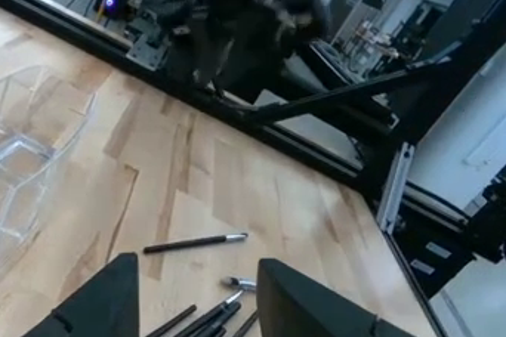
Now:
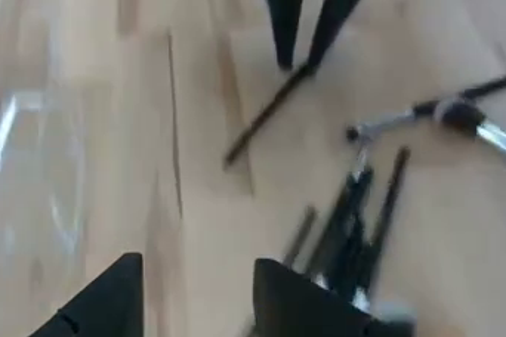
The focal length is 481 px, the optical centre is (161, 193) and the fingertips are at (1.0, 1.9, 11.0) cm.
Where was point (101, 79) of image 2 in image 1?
[82, 166]
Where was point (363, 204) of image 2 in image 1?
[228, 320]
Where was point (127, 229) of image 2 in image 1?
[65, 252]
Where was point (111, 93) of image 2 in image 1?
[87, 177]
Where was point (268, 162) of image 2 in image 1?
[174, 269]
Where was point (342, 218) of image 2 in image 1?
[213, 320]
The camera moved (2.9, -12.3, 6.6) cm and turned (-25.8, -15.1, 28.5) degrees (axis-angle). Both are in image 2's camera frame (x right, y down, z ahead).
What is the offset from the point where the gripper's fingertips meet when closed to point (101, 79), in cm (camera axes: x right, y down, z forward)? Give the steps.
In image 1: (82, 166)
Lens distortion: small
Corrected for the turn = (82, 166) rotated by (25.8, 15.1, -28.5) degrees = (143, -47)
Disparity in y = -47 - 79 = -126 px
Pixels from centre = -47 - 193 = -240 px
Depth = (focal length × move down - pixels from centre × move ahead) / disparity = (481 × (-12.3) - (-240) × 6.6) / (-126) = (-5916.3 - (-1584)) / (-126) = -4332.3 / (-126) = 34.4 cm
Right of the camera = (x - centre x) × depth / focal length = (101 - 161) × 34.4 / 481 = -4.3 cm
Down from the camera = (y - centre y) × depth / focal length = (79 - 193) × 34.4 / 481 = -8.2 cm
From the fingertips = (right, down, depth) - fingertips = (-4.3, -8.2, 34.4) - (1.0, 1.9, 11.0) = (-5.3, -10.1, 23.4) cm
Is that point where the fingertips would close? no
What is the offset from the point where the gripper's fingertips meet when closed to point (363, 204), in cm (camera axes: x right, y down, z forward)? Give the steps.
In image 1: (228, 320)
Lens distortion: small
Corrected for the turn = (228, 320) rotated by (25.8, 15.1, -28.5) degrees = (365, 23)
Disparity in y = 23 - 204 = -181 px
Pixels from centre = 23 - 193 = -170 px
Depth = (focal length × move down - pixels from centre × move ahead) / disparity = (481 × (-12.3) - (-170) × 6.6) / (-181) = (-5916.3 - (-1122)) / (-181) = -4794.3 / (-181) = 26.5 cm
Right of the camera = (x - centre x) × depth / focal length = (363 - 161) × 26.5 / 481 = 11.1 cm
Down from the camera = (y - centre y) × depth / focal length = (204 - 193) × 26.5 / 481 = 0.6 cm
From the fingertips = (right, down, depth) - fingertips = (11.1, 0.6, 26.5) - (1.0, 1.9, 11.0) = (10.1, -1.3, 15.5) cm
Is that point where the fingertips would close? no
